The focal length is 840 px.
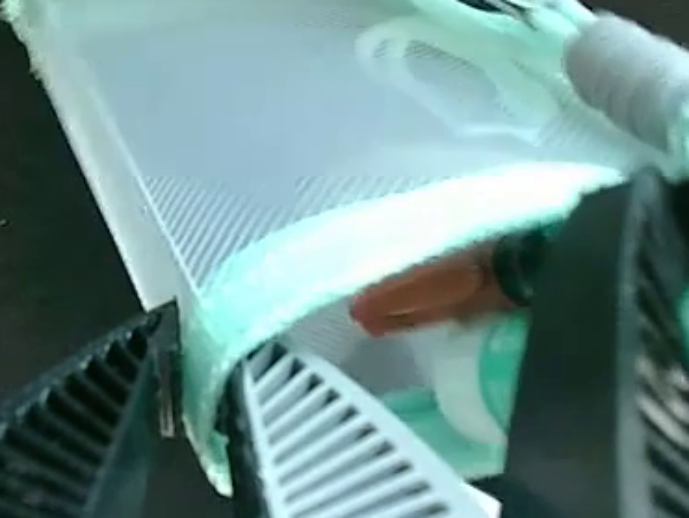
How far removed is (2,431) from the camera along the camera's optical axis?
0.100 meters

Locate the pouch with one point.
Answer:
(266, 116)

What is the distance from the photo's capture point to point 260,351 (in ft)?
0.396

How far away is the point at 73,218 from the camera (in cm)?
29.1

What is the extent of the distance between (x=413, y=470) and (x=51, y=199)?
0.226 meters

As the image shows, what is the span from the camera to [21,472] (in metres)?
0.095

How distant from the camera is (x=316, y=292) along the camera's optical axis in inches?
5.01

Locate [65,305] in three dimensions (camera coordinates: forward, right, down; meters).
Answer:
(0.289, -0.098, 0.017)

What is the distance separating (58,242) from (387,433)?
0.216 meters

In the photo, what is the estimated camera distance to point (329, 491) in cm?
9.5

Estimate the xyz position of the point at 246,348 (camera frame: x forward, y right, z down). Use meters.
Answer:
(0.121, -0.014, 0.013)

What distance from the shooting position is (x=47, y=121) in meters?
0.289

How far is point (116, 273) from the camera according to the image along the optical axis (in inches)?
11.54
